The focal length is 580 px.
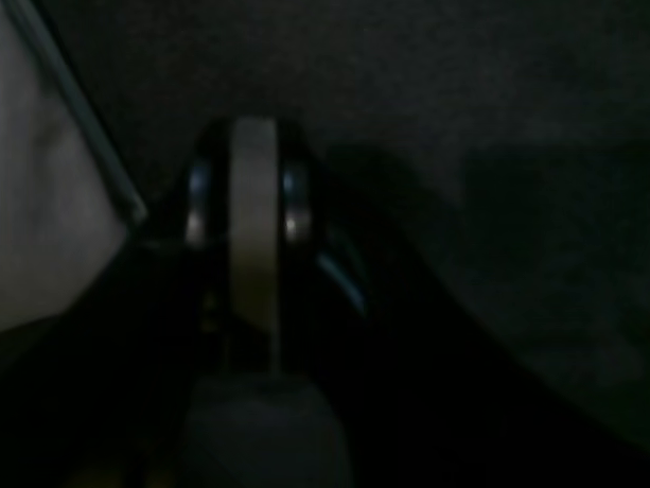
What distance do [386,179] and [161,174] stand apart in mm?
70

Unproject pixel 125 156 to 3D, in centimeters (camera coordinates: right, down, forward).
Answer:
(-6.4, -2.8, 18.0)

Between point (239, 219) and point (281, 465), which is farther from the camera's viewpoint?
point (281, 465)

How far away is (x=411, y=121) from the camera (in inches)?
6.19

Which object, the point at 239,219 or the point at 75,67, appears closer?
the point at 239,219

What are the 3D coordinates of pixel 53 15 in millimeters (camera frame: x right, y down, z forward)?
(-84, -71, 168)

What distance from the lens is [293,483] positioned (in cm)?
21.0

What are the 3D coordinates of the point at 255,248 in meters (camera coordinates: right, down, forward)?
(-0.011, 0.001, 0.087)

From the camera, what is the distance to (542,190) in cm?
15.7

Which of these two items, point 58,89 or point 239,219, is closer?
point 239,219

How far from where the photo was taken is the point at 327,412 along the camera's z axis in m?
0.196

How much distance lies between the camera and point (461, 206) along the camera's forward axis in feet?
0.533

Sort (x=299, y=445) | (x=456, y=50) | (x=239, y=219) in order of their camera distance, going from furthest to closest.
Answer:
(x=299, y=445) → (x=456, y=50) → (x=239, y=219)

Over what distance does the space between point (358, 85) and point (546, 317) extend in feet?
0.269

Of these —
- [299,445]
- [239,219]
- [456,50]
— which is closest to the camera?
[239,219]

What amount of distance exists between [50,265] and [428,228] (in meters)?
0.125

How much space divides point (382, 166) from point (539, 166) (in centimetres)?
4.0

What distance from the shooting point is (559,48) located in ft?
0.472

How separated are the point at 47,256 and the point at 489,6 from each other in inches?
6.11

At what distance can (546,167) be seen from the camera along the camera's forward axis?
15.4 cm

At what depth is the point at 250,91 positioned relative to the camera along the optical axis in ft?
0.537

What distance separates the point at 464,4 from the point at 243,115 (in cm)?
6.6

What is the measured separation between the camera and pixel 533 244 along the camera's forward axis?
0.532 feet
